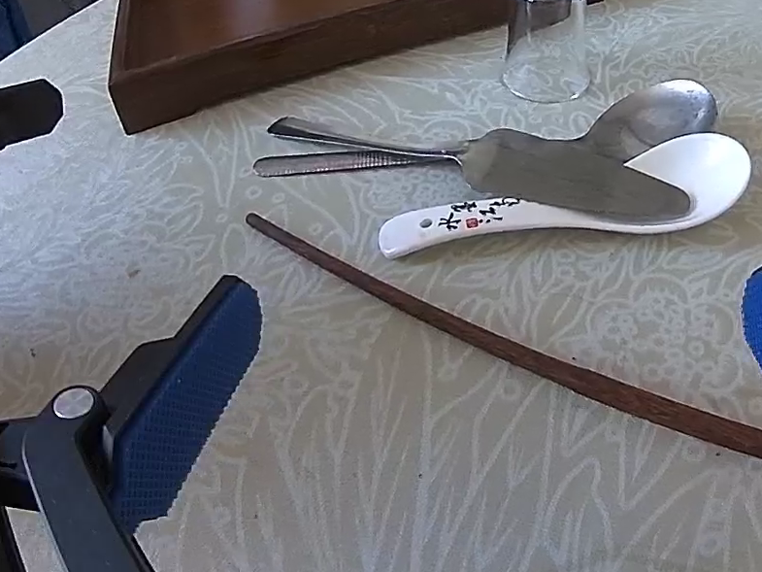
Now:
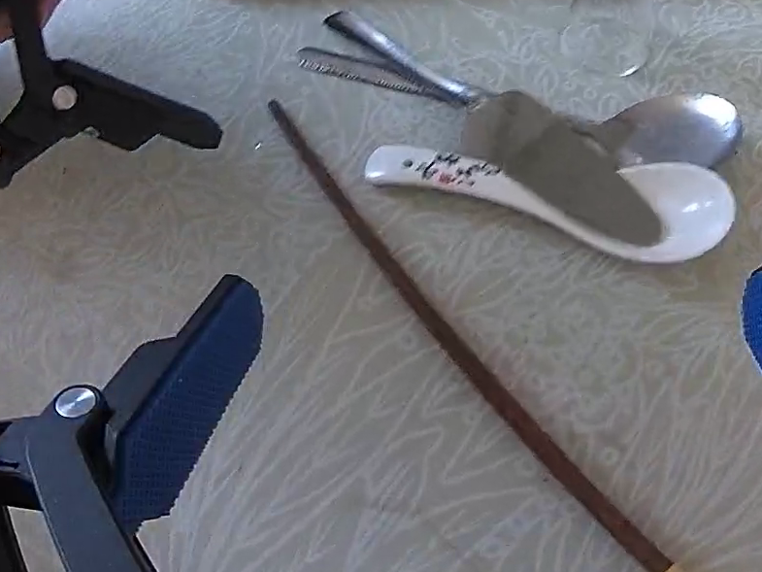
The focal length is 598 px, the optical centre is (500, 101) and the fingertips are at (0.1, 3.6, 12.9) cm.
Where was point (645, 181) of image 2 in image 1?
[654, 163]
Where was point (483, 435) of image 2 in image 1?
[636, 444]
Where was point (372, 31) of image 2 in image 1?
[322, 125]
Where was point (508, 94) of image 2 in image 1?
[492, 134]
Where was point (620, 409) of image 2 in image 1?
[741, 363]
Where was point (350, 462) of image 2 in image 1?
[519, 537]
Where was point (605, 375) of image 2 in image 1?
[710, 340]
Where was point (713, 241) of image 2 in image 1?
[739, 189]
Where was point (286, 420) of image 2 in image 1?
[423, 527]
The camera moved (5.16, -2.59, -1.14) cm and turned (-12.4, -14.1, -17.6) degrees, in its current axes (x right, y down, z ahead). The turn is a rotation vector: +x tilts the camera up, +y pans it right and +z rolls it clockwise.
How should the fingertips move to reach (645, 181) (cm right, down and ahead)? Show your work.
In image 1: (654, 163)
Lens distortion: small
With the camera's turn undone = (654, 163) rotated by (12.4, 14.1, 17.6) degrees = (812, 106)
Disparity in x = 812 - 645 = 167 px
Pixels from centre = 812 - 500 = 312 px
Depth = (focal length · move right - pixels from centre · move ahead) / disparity = (598 · 5.16 - 312 · (-1.14)) / 167 = (3085.68 - (-355.68)) / 167 = 3441.36 / 167 = 20.6 cm
Right of the camera = (x - centre x) · depth / focal length = (645 - 500) · 20.6 / 598 = 5.0 cm
Down from the camera = (y - centre y) · depth / focal length = (181 - 101) · 20.6 / 598 = 2.8 cm
From the fingertips = (right, down, depth) - fingertips = (5.0, 2.8, 20.6) - (0.1, 3.6, 12.9) = (4.9, -0.8, 7.7) cm
Would the fingertips close on that exact spot? no
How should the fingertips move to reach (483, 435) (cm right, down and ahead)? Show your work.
In image 1: (636, 444)
Lens distortion: noticeable, but triangulation still works here
With the camera's turn undone = (636, 444) rotated by (12.4, 14.1, 17.6) degrees = (687, 351)
Disparity in x = 687 - 483 = 204 px
Pixels from centre = 687 - 500 = 187 px
Depth = (focal length · move right - pixels from centre · move ahead) / disparity = (598 · 5.16 - 187 · (-1.14)) / 204 = (3085.68 - (-213.18)) / 204 = 3298.86 / 204 = 16.2 cm
Right of the camera ≈ -0.5 cm
Down from the camera ≈ 10.2 cm
From the fingertips = (right, down, depth) - fingertips = (-0.5, 10.2, 16.2) - (0.1, 3.6, 12.9) = (-0.6, 6.6, 3.3) cm
Would the fingertips close on that exact spot? no
